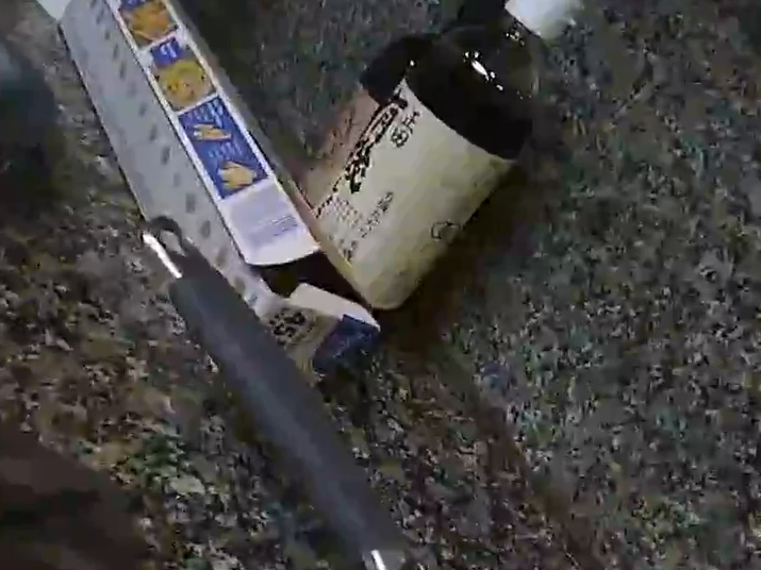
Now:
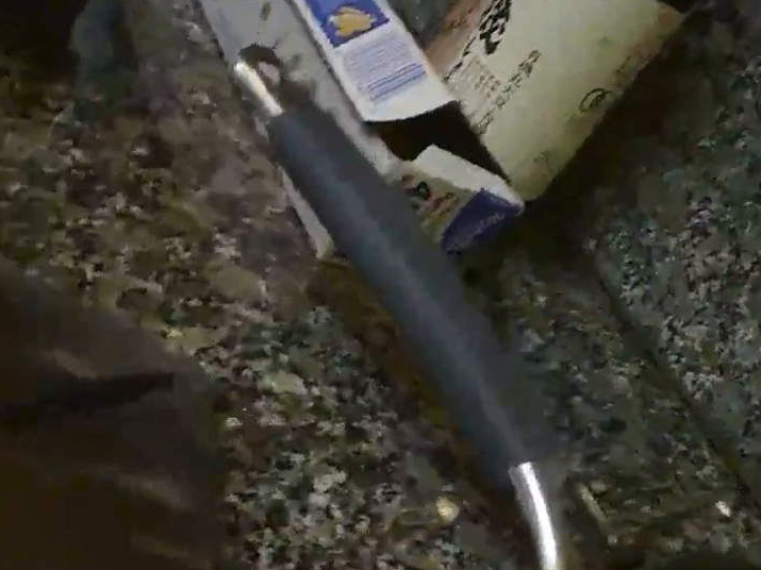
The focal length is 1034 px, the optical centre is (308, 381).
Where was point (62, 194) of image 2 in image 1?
[1, 333]
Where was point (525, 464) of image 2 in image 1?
[374, 550]
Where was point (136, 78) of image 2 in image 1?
[55, 217]
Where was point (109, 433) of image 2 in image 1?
[52, 541]
